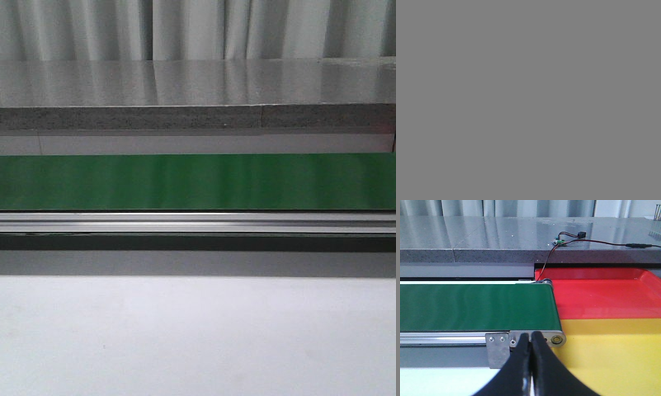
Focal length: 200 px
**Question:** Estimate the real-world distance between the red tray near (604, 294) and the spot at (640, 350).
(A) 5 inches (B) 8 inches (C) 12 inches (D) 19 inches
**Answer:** (B) 8 inches

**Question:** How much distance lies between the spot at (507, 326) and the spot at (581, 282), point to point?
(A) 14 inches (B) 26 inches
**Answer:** (A) 14 inches

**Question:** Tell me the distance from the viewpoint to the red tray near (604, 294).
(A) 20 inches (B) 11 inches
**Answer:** (A) 20 inches

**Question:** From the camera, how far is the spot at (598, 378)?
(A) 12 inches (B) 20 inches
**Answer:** (A) 12 inches

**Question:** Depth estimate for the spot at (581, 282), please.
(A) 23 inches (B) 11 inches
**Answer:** (A) 23 inches

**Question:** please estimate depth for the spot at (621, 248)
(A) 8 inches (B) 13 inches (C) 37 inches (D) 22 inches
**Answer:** (D) 22 inches

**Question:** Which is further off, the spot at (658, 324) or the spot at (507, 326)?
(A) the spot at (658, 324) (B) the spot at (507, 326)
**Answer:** (A) the spot at (658, 324)

